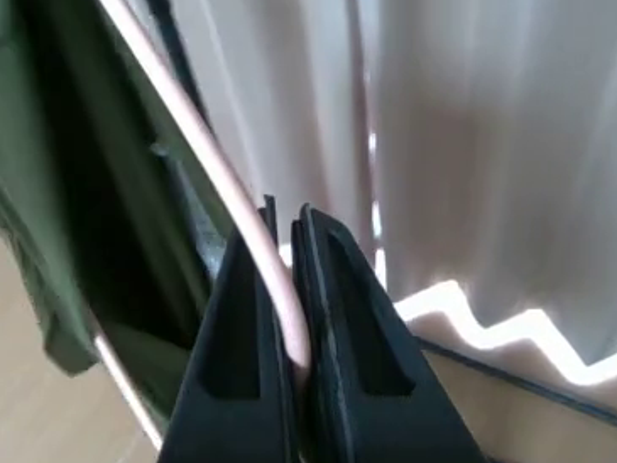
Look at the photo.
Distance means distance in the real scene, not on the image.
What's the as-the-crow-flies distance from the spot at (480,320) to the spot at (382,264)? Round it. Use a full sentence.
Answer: The estimated distance from the spot at (382,264) to the spot at (480,320) is 21 cm.
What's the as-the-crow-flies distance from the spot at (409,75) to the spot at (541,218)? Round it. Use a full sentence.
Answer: The estimated distance from the spot at (541,218) to the spot at (409,75) is 30 cm.
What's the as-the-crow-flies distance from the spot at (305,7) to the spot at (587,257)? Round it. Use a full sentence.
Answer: The estimated distance from the spot at (587,257) to the spot at (305,7) is 56 cm.
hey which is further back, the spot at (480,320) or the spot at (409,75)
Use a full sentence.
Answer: Given the spot at (480,320) and the spot at (409,75), the farther one from the lens is the spot at (480,320).
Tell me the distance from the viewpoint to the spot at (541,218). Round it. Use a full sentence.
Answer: Looking through the camera, the spot at (541,218) is about 81 cm away.
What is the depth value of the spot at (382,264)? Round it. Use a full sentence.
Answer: The camera sees the spot at (382,264) at a depth of 109 cm.
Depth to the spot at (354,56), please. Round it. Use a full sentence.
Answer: The depth of the spot at (354,56) is 73 cm.
